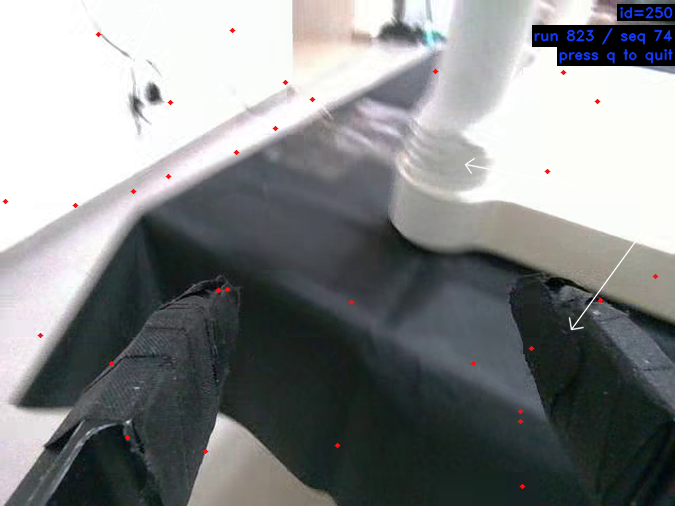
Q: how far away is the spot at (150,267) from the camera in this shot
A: 23.1 cm
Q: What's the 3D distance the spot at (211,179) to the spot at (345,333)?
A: 12.5 cm
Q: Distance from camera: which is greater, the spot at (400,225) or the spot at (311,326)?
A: The spot at (400,225)
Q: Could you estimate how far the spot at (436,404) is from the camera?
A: 16.2 cm
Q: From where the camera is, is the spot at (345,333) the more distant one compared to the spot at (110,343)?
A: No
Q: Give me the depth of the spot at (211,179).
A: 24.4 cm
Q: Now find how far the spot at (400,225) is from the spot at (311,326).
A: 7.1 cm
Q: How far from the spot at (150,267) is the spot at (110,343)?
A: 4.7 cm
